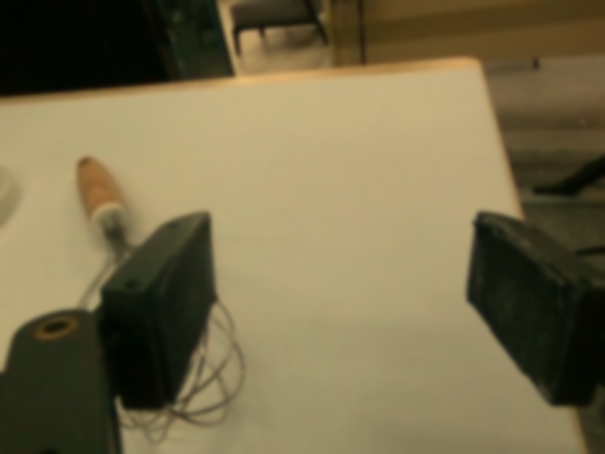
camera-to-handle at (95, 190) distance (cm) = 25.3
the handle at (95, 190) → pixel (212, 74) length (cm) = 197.1
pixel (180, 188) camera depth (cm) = 28.0
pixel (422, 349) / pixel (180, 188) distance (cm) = 19.5
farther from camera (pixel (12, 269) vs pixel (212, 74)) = pixel (212, 74)
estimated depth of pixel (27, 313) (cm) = 20.6
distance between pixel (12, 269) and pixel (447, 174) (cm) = 25.5
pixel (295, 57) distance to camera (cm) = 320.1
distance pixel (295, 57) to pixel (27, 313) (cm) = 329.1
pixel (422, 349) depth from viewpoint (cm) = 14.8
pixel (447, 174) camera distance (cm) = 23.5
